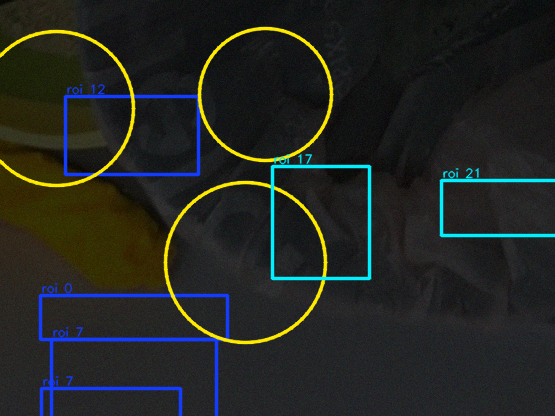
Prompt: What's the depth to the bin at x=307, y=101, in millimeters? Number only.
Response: 337

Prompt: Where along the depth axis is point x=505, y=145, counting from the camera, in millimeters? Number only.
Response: 282

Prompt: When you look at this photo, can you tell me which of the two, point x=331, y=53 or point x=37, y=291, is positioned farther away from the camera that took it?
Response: point x=37, y=291

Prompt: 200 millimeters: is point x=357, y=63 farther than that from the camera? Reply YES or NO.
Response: YES

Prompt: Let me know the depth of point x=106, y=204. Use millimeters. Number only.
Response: 733

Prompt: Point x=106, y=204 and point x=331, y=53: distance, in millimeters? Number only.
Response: 443

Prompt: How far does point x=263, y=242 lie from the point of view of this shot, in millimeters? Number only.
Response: 329

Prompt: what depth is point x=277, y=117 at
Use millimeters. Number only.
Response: 331

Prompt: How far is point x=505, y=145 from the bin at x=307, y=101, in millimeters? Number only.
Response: 90

